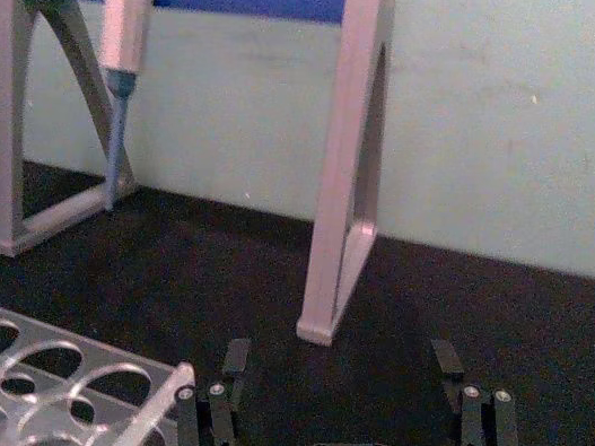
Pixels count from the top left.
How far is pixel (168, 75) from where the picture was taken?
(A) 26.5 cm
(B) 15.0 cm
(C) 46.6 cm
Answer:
(C) 46.6 cm
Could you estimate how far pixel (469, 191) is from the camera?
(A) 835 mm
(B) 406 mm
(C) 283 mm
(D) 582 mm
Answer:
(B) 406 mm
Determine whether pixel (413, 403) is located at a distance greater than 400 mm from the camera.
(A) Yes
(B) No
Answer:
(B) No
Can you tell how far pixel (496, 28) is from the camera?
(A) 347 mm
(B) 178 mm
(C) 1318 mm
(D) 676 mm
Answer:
(A) 347 mm
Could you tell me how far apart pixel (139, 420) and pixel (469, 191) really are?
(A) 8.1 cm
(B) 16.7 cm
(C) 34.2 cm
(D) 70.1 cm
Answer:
(C) 34.2 cm
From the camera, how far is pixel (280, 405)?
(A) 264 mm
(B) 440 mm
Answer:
(A) 264 mm
